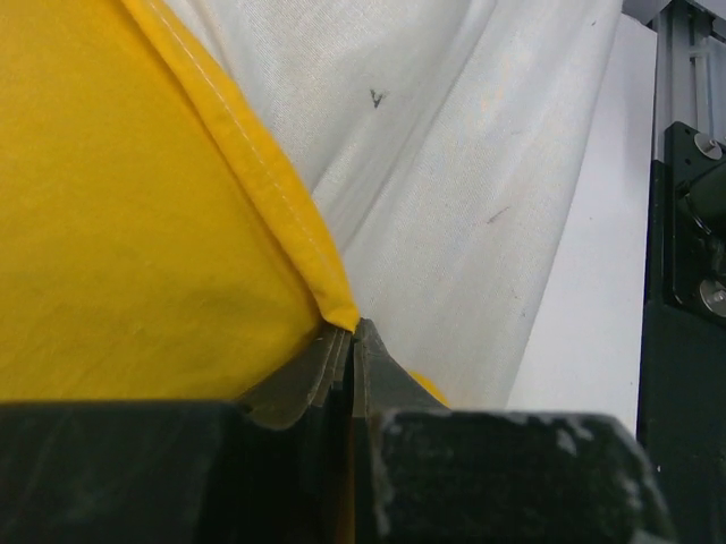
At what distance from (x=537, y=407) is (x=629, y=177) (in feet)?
0.739

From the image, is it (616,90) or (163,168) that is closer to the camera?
(163,168)

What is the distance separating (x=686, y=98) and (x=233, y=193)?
50.1 cm

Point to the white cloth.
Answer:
[442, 204]

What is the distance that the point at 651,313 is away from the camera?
307 mm

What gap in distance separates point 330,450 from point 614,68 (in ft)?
1.585

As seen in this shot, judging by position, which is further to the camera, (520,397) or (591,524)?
(520,397)

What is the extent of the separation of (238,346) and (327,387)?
4.8 centimetres

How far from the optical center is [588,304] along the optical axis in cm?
29.7

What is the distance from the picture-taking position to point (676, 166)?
37.6 cm

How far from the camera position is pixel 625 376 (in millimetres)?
281

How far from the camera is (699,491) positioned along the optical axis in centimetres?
26.1

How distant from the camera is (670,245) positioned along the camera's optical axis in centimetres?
33.6

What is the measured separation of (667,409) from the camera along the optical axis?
10.97 inches

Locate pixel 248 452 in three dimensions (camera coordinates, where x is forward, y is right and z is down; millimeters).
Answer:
(42, -11, 17)

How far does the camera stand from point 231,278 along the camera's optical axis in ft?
0.413

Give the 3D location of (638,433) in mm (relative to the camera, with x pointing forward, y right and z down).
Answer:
(267, 165, 96)

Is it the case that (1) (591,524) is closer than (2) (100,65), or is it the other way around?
(1) (591,524)
